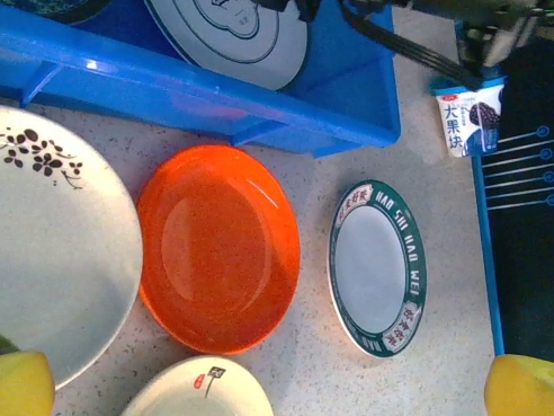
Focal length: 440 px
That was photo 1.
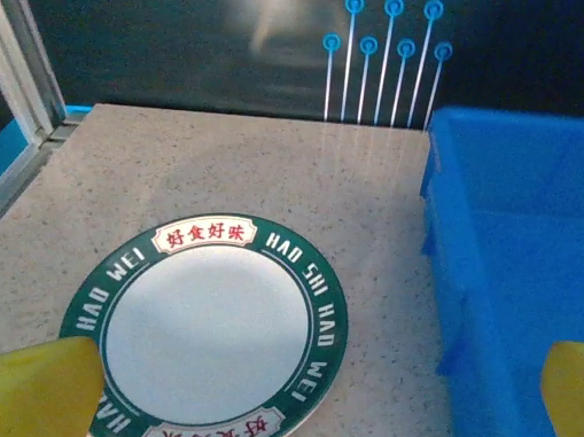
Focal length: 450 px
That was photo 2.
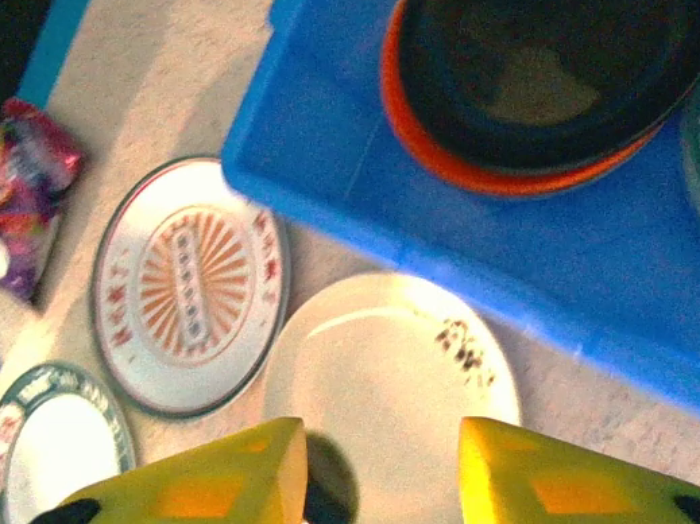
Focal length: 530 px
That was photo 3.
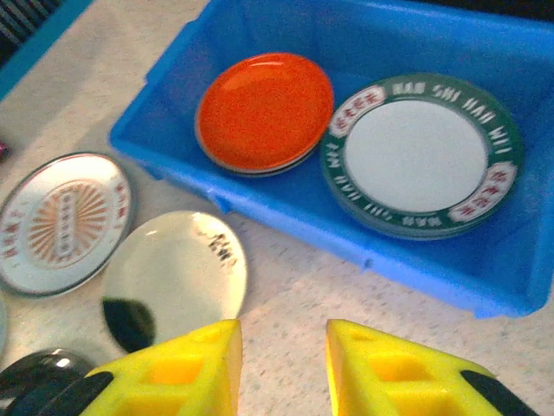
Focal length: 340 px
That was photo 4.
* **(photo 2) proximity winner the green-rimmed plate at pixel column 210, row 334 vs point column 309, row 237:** the green-rimmed plate at pixel column 210, row 334
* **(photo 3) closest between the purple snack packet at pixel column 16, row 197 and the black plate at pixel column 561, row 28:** the black plate
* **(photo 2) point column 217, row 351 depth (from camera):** 29.5 cm
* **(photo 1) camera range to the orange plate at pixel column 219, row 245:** 32.8 cm
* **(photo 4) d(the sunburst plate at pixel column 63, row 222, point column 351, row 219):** 33.1 cm
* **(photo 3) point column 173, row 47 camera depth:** 42.4 cm
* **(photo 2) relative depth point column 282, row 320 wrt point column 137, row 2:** -11.7 cm
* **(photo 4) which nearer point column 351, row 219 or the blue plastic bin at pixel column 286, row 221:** the blue plastic bin at pixel column 286, row 221
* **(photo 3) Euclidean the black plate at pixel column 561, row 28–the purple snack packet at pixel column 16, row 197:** 41.5 cm
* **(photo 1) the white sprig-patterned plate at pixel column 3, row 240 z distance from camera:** 22.9 cm
